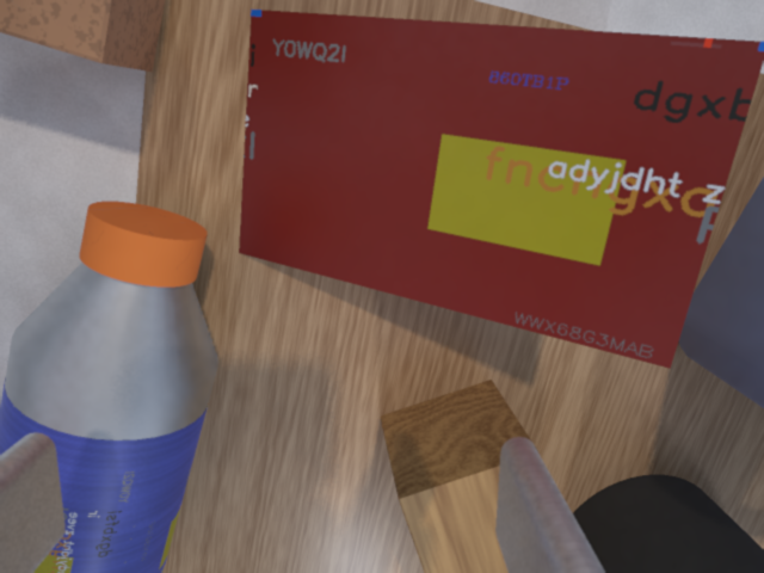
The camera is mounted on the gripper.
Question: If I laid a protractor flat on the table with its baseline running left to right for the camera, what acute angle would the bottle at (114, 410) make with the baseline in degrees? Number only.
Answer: 72

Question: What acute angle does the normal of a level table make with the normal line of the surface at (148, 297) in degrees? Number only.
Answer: 38

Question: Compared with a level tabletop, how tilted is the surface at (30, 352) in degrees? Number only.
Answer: 50

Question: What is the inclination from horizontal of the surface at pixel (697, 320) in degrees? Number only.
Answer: 90

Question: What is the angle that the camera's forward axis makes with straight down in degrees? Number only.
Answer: 20

